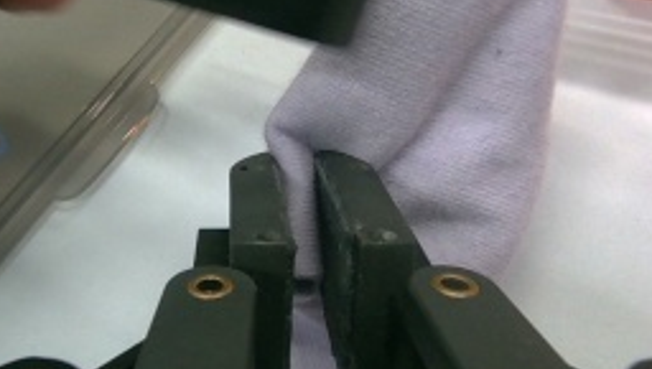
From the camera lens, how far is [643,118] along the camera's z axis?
5.31 inches

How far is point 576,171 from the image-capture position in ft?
0.428

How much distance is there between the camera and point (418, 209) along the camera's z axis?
9.4 cm

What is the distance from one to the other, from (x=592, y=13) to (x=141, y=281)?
0.135 m

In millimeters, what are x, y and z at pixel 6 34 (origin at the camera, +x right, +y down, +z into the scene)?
(-120, -57, 194)

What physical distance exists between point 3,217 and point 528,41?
0.135 m

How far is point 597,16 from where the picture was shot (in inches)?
6.01

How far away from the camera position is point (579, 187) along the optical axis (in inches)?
5.05

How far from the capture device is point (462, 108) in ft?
0.296

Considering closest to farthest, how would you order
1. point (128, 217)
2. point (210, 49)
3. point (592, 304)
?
point (592, 304)
point (128, 217)
point (210, 49)

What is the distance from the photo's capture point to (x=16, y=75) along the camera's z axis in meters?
0.180

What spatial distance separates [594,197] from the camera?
4.99 inches

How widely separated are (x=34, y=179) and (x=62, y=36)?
64 millimetres

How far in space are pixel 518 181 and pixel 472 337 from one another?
38 millimetres

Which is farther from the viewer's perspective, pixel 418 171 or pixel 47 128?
pixel 47 128

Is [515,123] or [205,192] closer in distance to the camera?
[515,123]

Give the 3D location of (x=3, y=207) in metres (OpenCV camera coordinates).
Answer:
(-0.091, 0.007, 0.146)

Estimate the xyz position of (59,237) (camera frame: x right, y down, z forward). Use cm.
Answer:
(-7.2, 1.5, 14.3)

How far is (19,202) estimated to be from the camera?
0.146 meters

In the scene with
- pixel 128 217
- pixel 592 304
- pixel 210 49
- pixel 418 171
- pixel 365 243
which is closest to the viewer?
pixel 365 243

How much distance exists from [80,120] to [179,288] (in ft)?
0.388
